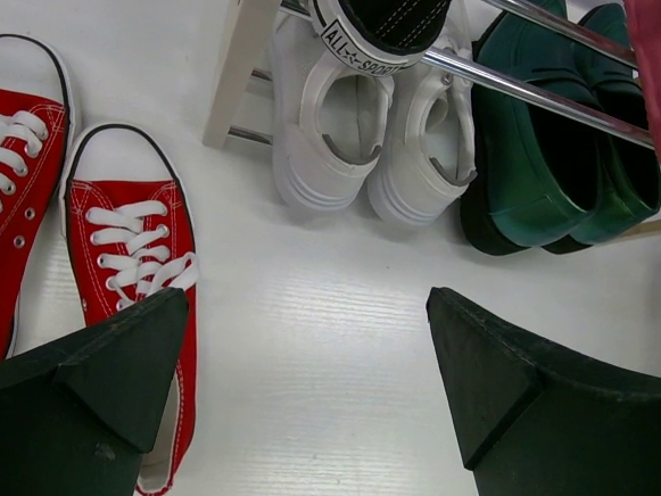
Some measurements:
Question: Does nudging the dark shoe at <534, 190> toward the left edge of the picture mean closing in on the red shoe at <16, 110> sideways?
Answer: Yes

Question: In photo terms, if a rope tied to the red shoe at <16, 110> is pulled leftwards, does the red shoe at <16, 110> move toward the centre or away from the centre?
Answer: Away from the centre

Question: From the camera's view, would pushing the dark shoe at <534, 190> on its right side make it slide toward the sneaker at <319, 179>?
Answer: Yes

Question: Which is nearer to bumping into the top border of the picture: the red shoe at <16, 110> or the dark shoe at <534, 190>?
Answer: The red shoe

